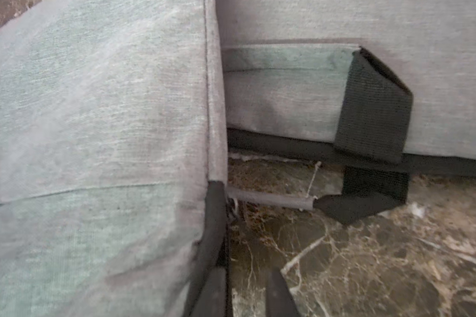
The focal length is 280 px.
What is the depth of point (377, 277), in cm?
17.0
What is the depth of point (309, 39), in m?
0.197
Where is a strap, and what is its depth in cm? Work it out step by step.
Position in the image: (377, 106)
Edges: (366, 156), (385, 65)
Span in pixels = √((385 - 366)² + (156 - 65)²) = 93 px
Real span ≈ 5.4 cm
Distance = focal length · real span / span in pixels = 280 · 5.4 / 93 = 16.3 cm
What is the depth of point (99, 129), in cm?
14.1
